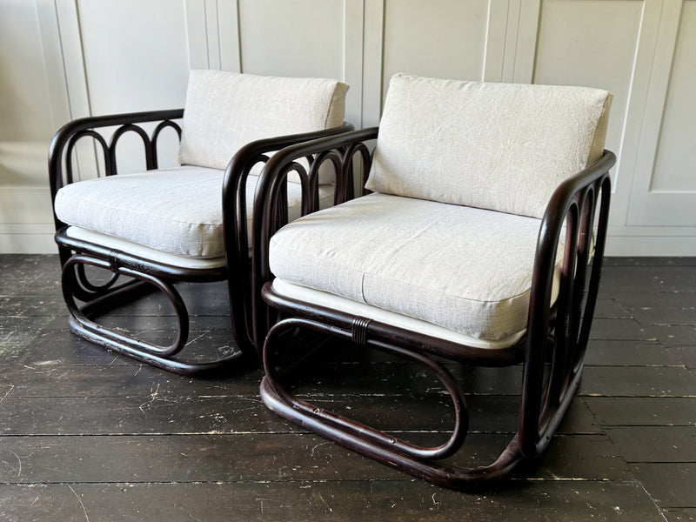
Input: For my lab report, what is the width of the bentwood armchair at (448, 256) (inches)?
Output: 30.3
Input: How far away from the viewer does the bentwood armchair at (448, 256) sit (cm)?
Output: 191.3
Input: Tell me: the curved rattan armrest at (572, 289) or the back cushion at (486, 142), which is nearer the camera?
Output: curved rattan armrest
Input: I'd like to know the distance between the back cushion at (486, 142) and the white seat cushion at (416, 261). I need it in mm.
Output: 456
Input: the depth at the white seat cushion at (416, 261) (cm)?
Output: 190.2
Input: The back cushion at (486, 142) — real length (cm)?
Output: 53.4
